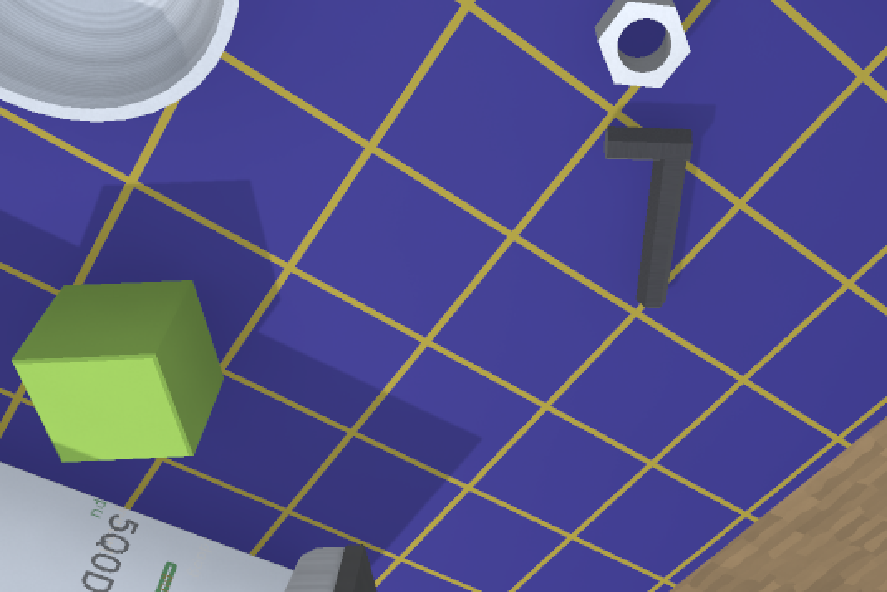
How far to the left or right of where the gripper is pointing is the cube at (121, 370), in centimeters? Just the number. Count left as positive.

+12.8

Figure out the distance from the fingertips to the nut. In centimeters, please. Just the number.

15.1

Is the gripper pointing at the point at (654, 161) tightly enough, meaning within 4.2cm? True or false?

true

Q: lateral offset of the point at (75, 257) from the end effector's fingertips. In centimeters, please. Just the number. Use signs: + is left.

+15.0

